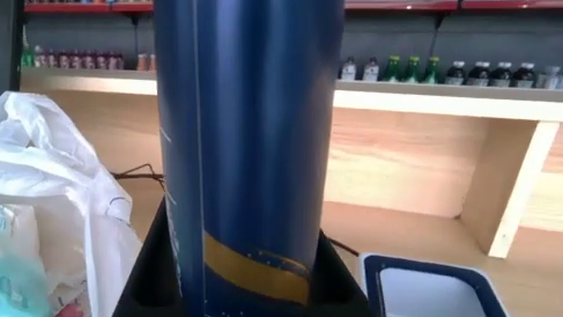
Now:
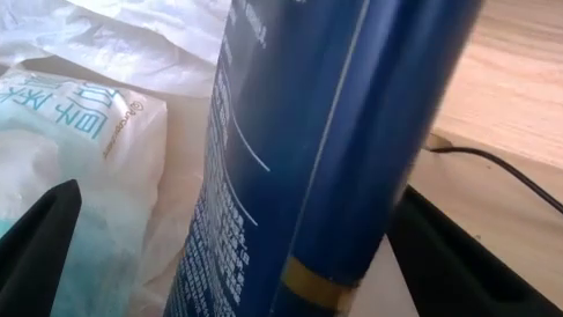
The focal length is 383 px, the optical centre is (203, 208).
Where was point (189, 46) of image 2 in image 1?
[49, 170]
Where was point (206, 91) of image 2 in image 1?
[60, 192]
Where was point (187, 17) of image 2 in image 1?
[41, 157]
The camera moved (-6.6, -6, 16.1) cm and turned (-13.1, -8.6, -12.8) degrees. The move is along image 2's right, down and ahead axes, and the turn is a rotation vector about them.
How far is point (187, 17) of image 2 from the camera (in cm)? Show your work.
Match in image 1: (41, 157)
Lens distortion: small
Without the rotation = (41, 157) rotated by (13.1, 8.6, 12.8) degrees = (122, 39)
Parallax in x = 122 - 187 = -65 px
Pixels from centre = 122 - 203 = -81 px
Depth = (focal length × move right - pixels from centre × move ahead) / parallax = (383 × (-6.6) - (-81) × 16.1) / (-65) = (-2527.8 - (-1304.1)) / (-65) = -1223.7 / (-65) = 18.8 cm
